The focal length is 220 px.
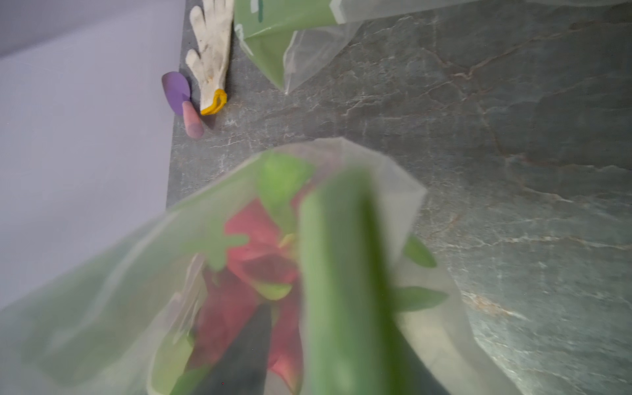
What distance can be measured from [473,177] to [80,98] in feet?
1.984

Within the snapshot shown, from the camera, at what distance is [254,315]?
28.8 cm

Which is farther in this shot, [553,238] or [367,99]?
[367,99]

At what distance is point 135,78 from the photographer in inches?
17.37

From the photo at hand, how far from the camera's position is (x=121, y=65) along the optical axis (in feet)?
1.387

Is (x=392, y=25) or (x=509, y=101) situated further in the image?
(x=392, y=25)

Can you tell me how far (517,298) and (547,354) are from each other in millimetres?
34

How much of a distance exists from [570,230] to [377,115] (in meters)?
0.154

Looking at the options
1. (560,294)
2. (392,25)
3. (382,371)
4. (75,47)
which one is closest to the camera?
(382,371)

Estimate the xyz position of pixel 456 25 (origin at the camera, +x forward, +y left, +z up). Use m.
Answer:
(0.173, -0.109, 0.121)

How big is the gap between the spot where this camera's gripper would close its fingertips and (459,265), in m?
0.135

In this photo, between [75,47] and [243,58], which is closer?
[243,58]

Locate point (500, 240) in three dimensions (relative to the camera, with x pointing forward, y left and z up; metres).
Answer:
(0.159, -0.131, -0.033)

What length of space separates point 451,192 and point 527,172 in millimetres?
46

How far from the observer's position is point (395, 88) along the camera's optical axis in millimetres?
200

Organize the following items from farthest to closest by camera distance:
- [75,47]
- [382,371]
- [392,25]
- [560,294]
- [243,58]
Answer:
[75,47]
[243,58]
[392,25]
[560,294]
[382,371]

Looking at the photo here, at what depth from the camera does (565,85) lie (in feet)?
0.456

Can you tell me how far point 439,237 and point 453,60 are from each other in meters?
0.132

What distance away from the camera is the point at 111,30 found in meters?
0.403

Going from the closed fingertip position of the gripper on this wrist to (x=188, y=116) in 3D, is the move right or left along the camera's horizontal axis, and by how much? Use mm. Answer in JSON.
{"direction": "left", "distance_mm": 220}

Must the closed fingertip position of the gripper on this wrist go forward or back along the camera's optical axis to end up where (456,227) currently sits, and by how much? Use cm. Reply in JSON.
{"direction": "forward", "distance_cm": 7.9}

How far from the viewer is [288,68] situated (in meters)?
0.208

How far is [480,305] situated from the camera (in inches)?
6.53

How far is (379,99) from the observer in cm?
20.9

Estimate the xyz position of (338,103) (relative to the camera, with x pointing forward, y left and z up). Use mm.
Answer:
(235, -22, 88)

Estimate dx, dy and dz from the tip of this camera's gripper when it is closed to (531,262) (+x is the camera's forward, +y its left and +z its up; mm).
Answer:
(54, -144, 6)

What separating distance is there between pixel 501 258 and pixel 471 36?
155 millimetres
